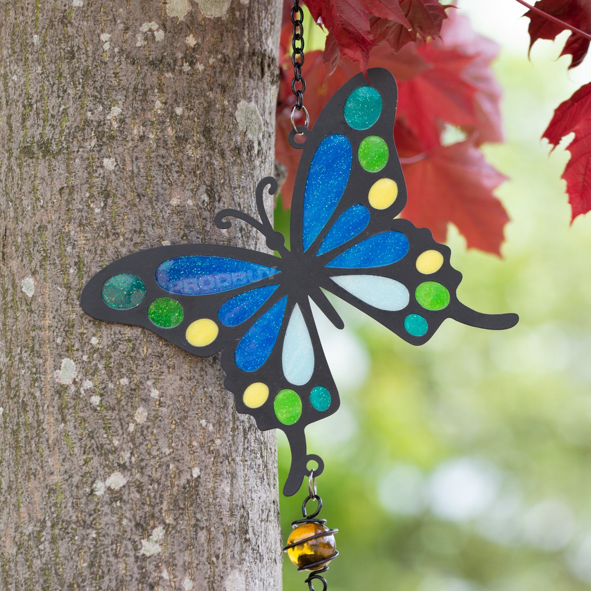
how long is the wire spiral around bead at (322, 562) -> 3.3 centimetres
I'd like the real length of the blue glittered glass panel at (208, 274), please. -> 4.1 centimetres
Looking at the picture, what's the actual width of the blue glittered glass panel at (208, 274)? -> 1.2 centimetres
